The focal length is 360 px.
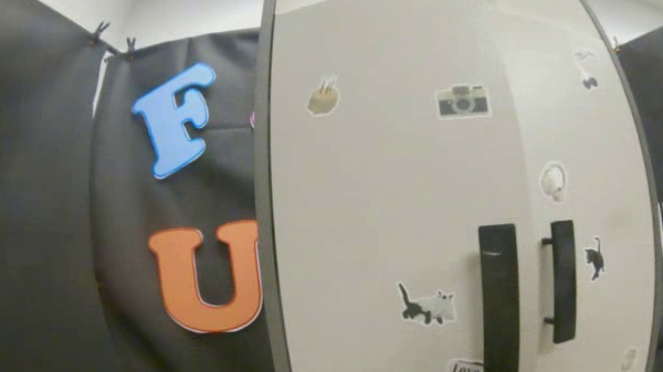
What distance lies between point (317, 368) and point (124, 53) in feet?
3.64

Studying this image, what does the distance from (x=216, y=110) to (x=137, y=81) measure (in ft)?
0.96

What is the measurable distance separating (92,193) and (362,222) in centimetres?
81.6

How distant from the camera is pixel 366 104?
0.33 metres

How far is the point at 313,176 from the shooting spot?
333 mm

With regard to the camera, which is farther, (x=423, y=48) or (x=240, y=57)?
(x=240, y=57)

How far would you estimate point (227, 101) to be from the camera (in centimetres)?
92.2

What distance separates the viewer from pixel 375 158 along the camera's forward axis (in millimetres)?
312

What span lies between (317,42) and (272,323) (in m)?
0.34

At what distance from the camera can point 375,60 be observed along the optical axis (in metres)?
0.33

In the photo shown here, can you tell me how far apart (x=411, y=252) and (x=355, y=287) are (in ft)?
0.20

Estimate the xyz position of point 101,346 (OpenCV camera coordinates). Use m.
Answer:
(-0.593, 0.408, 0.654)

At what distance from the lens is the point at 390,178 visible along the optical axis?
30.3cm

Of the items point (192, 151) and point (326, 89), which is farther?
point (192, 151)

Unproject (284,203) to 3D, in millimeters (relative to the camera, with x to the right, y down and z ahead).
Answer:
(-45, 19, 339)

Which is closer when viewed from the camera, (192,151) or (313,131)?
(313,131)

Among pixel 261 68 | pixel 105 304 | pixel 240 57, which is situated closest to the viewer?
pixel 261 68

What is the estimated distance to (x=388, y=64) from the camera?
32.7 cm

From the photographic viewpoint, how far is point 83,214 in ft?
2.38

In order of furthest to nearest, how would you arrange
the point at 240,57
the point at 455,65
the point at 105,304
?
the point at 240,57 → the point at 105,304 → the point at 455,65

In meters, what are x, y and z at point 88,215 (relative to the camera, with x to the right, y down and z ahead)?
(-0.620, 0.054, 0.744)

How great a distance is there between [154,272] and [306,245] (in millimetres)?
705

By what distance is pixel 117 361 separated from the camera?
684 mm
